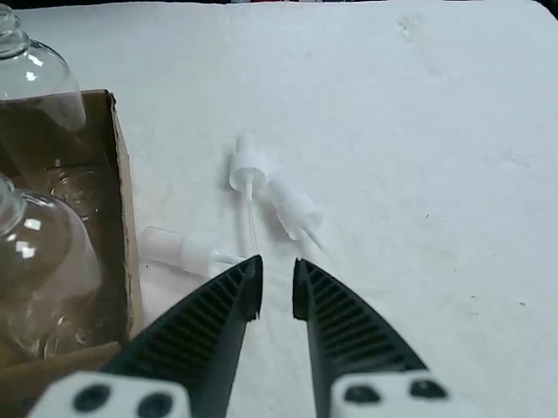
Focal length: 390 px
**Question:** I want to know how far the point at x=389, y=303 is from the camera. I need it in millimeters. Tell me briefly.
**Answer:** Roughly 223 millimetres from the viewpoint.

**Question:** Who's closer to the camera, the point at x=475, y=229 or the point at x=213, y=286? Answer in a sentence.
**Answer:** The point at x=213, y=286 is in front.

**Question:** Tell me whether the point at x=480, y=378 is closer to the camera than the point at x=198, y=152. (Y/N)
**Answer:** Y

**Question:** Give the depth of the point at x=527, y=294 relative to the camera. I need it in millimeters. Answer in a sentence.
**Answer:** That's 234 millimetres.

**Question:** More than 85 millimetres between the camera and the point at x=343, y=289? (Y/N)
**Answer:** Y

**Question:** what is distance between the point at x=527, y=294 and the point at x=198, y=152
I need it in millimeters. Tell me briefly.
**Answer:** roughly 230 millimetres

